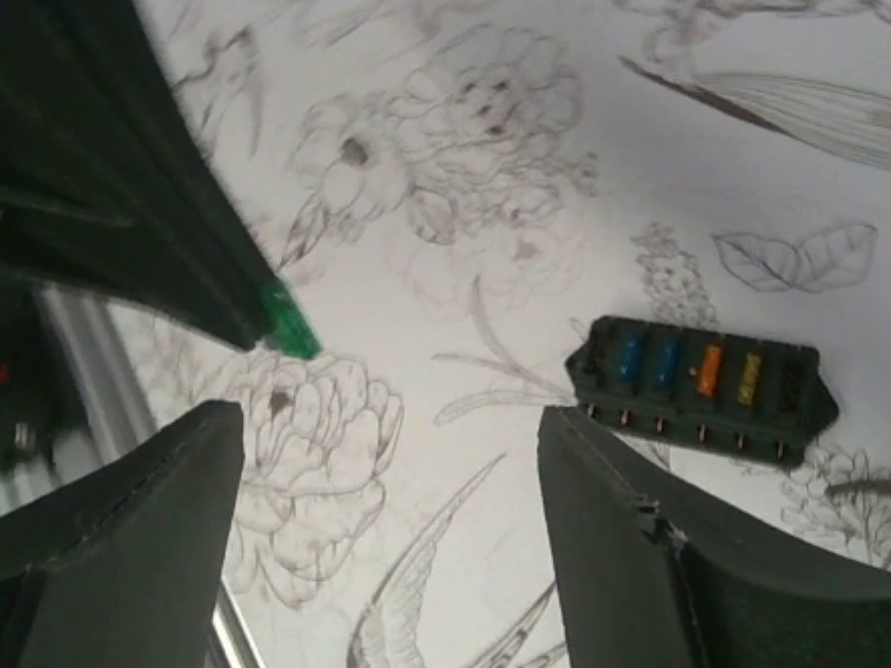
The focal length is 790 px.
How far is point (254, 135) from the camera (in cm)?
50.8
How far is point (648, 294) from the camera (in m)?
0.373
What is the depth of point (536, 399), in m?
0.377
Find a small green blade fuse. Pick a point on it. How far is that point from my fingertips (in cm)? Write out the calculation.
Where the fingertips would meet: at (370, 418), depth: about 14.9 cm
Small green blade fuse: at (294, 337), depth: about 17.9 cm
Ahead = object depth - fingertip depth = 17.9 - 14.9 = 3.0 cm
Right of the fingertips: about -1.8 cm
Down from the fingertips: about -1.5 cm
Distance = sqrt(ahead^2 + right^2 + down^2) = sqrt(3.0^2 + (-1.8)^2 + (-1.5)^2) = 3.8 cm
